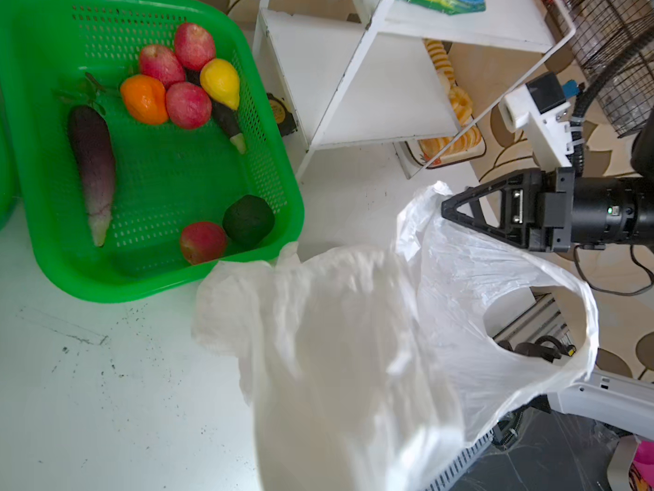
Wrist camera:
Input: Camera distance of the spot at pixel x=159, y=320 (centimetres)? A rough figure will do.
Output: 43
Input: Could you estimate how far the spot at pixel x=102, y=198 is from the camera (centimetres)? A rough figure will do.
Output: 42
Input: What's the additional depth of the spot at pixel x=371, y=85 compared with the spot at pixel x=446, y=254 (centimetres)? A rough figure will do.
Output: 17
